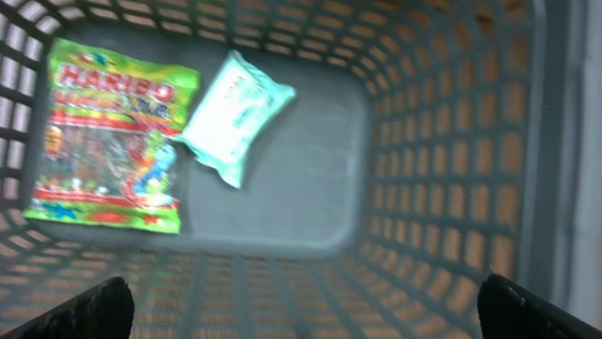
<question>I need to know which is nearer the camera, the surface at (111,286) or the surface at (468,35).</question>
<answer>The surface at (111,286)</answer>
<question>How much farther away does the surface at (53,222) sit than the surface at (475,70)? Round it.</question>
<answer>8 cm</answer>
<question>Need depth of the surface at (19,153) from the camera. Round it.</question>
<answer>32 cm</answer>
<question>How far back from the lens is the surface at (350,327)? Round it.</question>
<answer>23 cm</answer>
